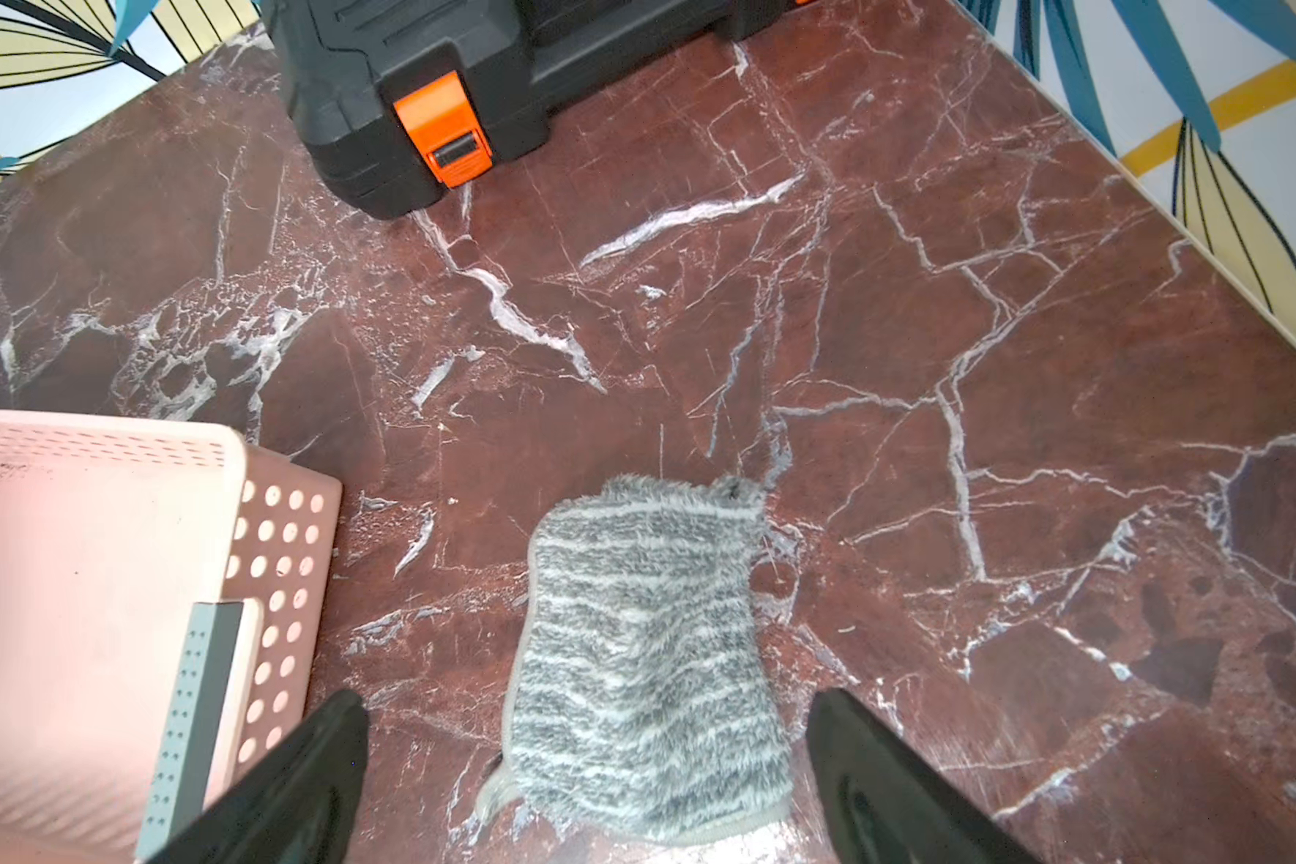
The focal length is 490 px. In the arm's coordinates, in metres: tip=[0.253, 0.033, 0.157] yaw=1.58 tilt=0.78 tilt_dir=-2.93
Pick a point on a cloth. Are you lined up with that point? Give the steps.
Cloth: pixel (643, 653)
Going straight down, the gripper lands at: (638, 655)
Gap right in the picture: about 0.002 m
Gap up in the picture: about 0.000 m
Picture right, in the arm's axes = (cos(yaw), sin(yaw)) = (cos(1.58), sin(1.58)) = (-0.009, 1.000)
Picture up, in the arm's axes = (-sin(yaw), cos(yaw)) = (-1.000, -0.009)
Move = gap right * picture right + gap up * picture up = 0.002 * (-0.009, 1.000) + 0.000 * (-1.000, -0.009) = (0.000, 0.002) m
Goal = tip + move = (0.253, 0.033) + (0.000, 0.002) = (0.253, 0.035) m
Length of the move = sqrt(0.000^2 + 0.002^2) = 0.002 m
Lined up (within 0.02 m)? 0.002 < 0.02, so yes
